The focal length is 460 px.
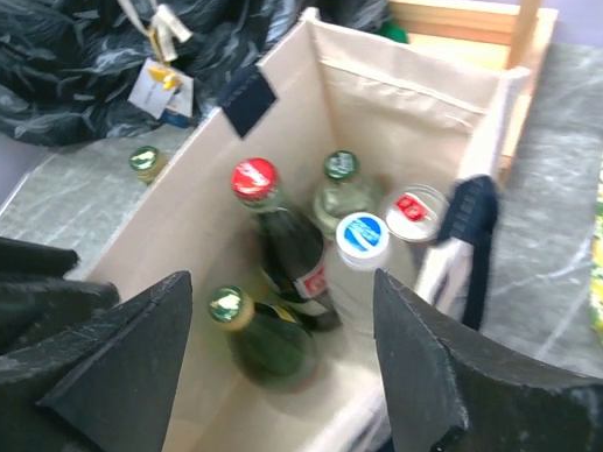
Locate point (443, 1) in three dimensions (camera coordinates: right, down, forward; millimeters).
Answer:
(180, -284, 578)

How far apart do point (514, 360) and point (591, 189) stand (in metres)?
0.482

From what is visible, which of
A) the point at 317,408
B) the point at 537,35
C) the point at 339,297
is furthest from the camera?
the point at 537,35

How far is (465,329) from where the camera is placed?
97 mm

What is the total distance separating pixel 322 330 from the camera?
0.452 metres

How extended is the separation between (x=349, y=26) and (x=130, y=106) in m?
0.311

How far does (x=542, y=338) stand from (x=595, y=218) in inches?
5.54

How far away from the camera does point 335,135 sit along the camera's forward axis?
1.277ft

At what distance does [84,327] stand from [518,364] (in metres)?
0.085

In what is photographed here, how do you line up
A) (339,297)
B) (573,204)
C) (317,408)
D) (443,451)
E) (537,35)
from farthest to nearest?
(537,35) → (573,204) → (317,408) → (339,297) → (443,451)

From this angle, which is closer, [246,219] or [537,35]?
[246,219]

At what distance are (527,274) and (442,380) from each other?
422 millimetres

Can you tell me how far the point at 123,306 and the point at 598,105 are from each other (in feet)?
1.916

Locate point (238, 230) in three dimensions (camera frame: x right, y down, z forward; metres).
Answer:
(-0.049, 0.003, 0.358)

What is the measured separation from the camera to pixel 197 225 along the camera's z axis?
1.047 ft

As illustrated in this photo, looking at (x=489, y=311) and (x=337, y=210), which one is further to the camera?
(x=489, y=311)

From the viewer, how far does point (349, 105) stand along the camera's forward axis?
345 mm

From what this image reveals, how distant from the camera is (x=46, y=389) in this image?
0.065 metres

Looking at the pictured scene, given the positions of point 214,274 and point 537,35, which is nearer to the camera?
point 214,274

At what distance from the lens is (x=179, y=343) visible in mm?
134

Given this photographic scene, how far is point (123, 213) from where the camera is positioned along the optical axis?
59.0 centimetres

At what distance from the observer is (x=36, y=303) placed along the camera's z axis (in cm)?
20.3

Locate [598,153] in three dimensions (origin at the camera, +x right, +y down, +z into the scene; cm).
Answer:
(32.1, -7.9, 49.5)
